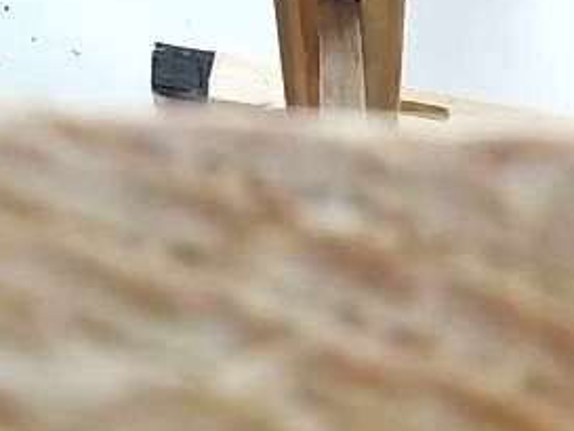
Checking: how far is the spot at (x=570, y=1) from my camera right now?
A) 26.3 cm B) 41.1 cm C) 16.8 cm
B
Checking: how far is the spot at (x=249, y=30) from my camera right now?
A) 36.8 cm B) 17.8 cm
A
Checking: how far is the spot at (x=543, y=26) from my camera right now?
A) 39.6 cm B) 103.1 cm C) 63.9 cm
A
